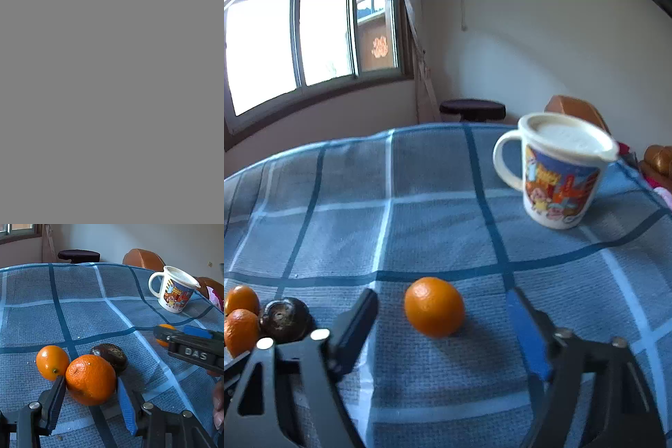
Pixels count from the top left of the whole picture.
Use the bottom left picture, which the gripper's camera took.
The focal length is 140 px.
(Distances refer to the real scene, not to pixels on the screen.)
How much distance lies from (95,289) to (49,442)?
281 mm

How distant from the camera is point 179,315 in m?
0.327

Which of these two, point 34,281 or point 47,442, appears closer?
point 47,442

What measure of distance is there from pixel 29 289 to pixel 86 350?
0.174 m

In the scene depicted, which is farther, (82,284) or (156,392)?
(82,284)

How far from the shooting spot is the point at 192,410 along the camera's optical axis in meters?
0.133

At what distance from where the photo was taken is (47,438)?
8.7 cm

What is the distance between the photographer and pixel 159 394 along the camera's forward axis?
14.7 cm

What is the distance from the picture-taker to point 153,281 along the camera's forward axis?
34.0cm

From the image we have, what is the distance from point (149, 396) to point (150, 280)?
0.278 metres

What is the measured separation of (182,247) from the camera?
1881 millimetres

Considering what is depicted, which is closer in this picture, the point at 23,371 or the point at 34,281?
the point at 23,371

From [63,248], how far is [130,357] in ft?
8.372

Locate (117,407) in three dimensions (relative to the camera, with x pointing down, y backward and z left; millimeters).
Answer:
(72, -127, -7)

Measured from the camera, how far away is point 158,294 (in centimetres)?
34.4

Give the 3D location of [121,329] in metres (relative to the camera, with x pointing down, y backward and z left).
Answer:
(-0.009, -0.219, -0.016)

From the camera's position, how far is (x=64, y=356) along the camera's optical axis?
0.408 ft

